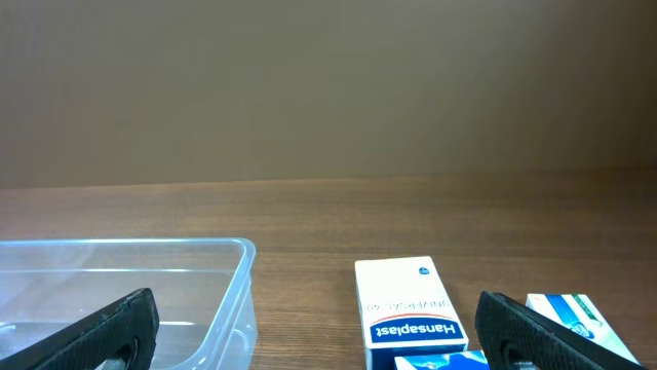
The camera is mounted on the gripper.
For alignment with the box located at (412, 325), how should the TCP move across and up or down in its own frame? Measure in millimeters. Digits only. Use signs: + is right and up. 71, -148
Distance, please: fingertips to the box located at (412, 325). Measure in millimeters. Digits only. 209
